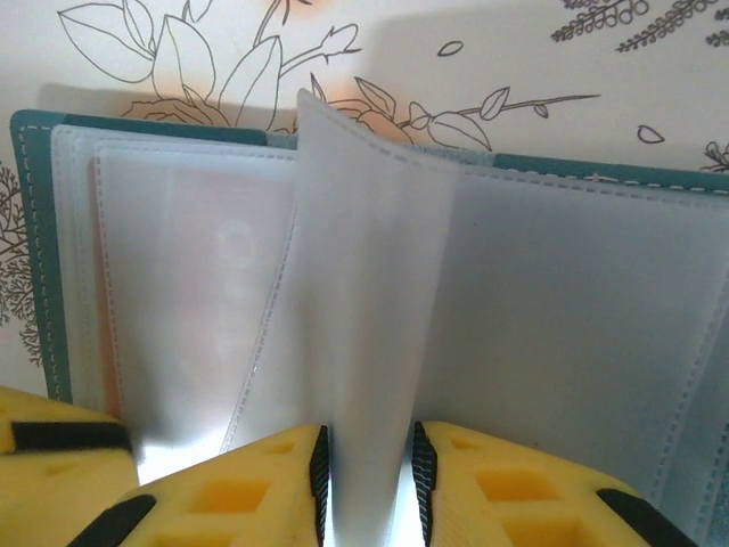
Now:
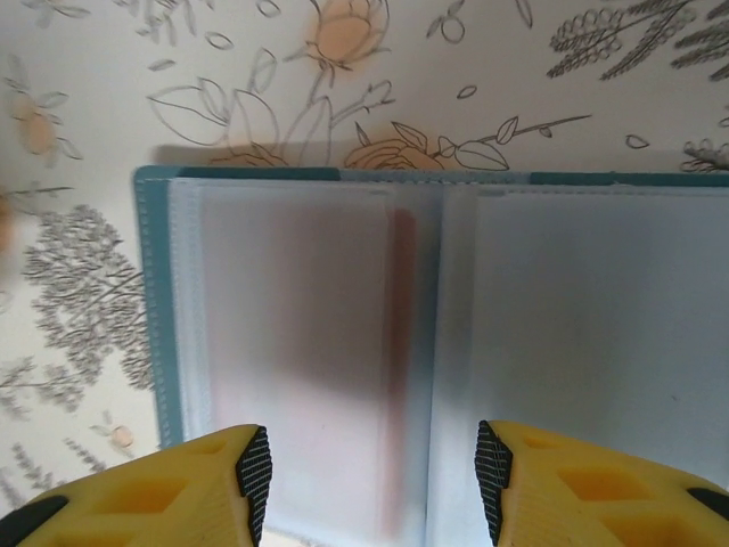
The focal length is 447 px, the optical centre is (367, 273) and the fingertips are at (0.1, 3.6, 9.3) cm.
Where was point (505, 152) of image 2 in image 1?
[489, 130]
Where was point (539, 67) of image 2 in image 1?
[543, 26]
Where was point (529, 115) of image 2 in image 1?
[523, 87]
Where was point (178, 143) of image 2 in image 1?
[92, 75]
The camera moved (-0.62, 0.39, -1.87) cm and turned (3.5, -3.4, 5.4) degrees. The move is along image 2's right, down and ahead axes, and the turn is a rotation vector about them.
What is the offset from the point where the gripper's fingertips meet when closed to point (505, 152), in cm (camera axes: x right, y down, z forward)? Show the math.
Match in image 1: (489, 130)
Lens distortion: small
Without the rotation = (489, 130) rotated by (-3.5, 3.4, -5.4) degrees = (503, 145)
Disparity in y = 145 - 152 = -7 px, too small to triangulate
Depth: about 9.7 cm
Right of the camera = (x - centre x) * depth / focal length = (505 - 367) * 9.7 / 447 = 3.0 cm
Down from the camera = (y - centre y) * depth / focal length = (152 - 273) * 9.7 / 447 = -2.6 cm
Offset = (right, down, depth) - fingertips = (3.0, -2.6, 9.7) - (0.1, 3.6, 9.3) = (2.9, -6.2, 0.4) cm
If I closed now, would that point be between the fingertips? no
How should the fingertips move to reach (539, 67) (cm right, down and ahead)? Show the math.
Match in image 1: (543, 26)
Lens distortion: small
Without the rotation = (543, 26) rotated by (-3.5, 3.4, -5.4) degrees = (545, 39)
Disparity in y = 39 - 67 = -28 px
Pixels from centre = 39 - 273 = -234 px
Depth = (focal length * move down - pixels from centre * move ahead) / disparity = (447 * 0.39 - (-234) * (-1.87)) / (-28) = (174.33 - 437.58) / (-28) = -263.25 / (-28) = 9.4 cm
Right of the camera = (x - centre x) * depth / focal length = (539 - 367) * 9.4 / 447 = 3.6 cm
Down from the camera = (y - centre y) * depth / focal length = (67 - 273) * 9.4 / 447 = -4.3 cm
Offset = (right, down, depth) - fingertips = (3.6, -4.3, 9.4) - (0.1, 3.6, 9.3) = (3.5, -7.9, 0.1) cm
If I closed now, would that point be between the fingertips? no
